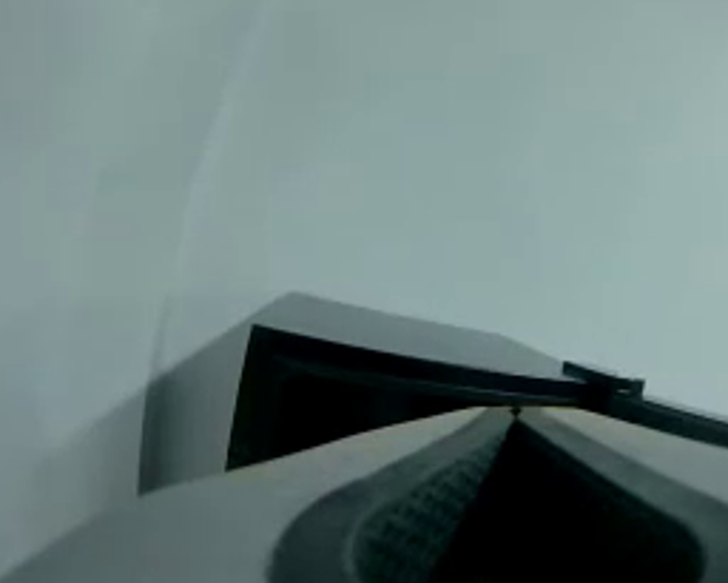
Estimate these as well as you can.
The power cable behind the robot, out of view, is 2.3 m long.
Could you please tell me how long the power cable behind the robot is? 2.3 m
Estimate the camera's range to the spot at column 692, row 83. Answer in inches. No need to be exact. It's 30in away.
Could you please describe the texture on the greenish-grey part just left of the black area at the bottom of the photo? It has a bumpy, grid-like texture.
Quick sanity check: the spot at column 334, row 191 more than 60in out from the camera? No.
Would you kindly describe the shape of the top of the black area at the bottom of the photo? It narrows to a point at the top, like a peak.
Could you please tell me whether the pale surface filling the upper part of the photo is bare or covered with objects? The pale surface is bare.
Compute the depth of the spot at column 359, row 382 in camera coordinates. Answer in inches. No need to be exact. It's roughly 17in from the lens.
